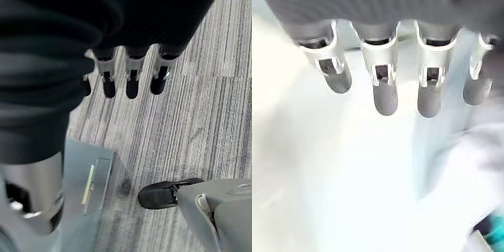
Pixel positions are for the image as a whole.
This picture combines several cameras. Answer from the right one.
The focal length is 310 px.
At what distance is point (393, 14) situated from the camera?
0.072 metres

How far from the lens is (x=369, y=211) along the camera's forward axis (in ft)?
1.393

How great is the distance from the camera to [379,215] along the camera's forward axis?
0.410m

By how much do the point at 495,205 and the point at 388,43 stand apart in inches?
9.67

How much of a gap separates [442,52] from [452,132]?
203mm

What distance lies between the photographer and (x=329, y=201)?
489mm

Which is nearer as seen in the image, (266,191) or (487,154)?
(487,154)

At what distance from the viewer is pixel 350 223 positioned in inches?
17.85

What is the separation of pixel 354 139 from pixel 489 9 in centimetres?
40.1

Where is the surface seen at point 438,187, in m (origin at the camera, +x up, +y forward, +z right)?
(-0.075, 0.372, 0.074)

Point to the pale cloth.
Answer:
(476, 154)

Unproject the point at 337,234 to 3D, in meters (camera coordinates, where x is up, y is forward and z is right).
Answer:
(-0.166, 0.475, -0.061)

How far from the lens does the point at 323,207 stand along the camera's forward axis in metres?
0.498

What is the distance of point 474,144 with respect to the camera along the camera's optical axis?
35.5 centimetres

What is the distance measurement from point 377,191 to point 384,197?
0.049ft

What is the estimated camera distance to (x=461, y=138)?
1.184 ft

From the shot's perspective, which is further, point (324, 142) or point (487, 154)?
point (324, 142)
